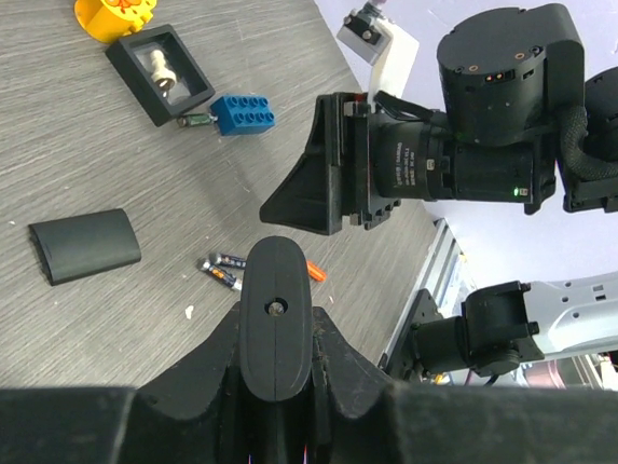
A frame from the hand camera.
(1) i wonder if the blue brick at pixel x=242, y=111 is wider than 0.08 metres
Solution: no
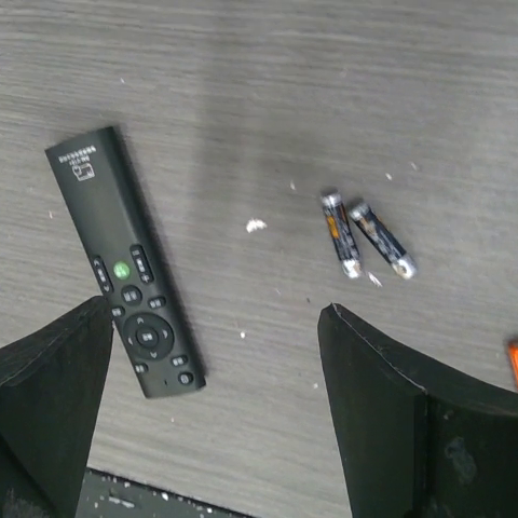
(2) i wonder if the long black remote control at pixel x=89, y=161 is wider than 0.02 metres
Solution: yes
